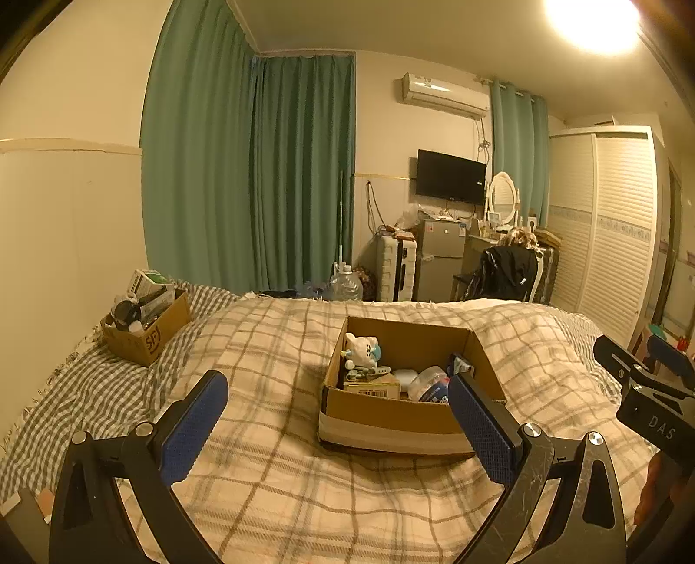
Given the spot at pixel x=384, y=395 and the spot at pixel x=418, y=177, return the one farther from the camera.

the spot at pixel x=418, y=177

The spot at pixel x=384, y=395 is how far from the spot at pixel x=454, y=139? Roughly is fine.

about 9 feet

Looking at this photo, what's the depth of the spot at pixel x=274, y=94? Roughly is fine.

about 6 feet

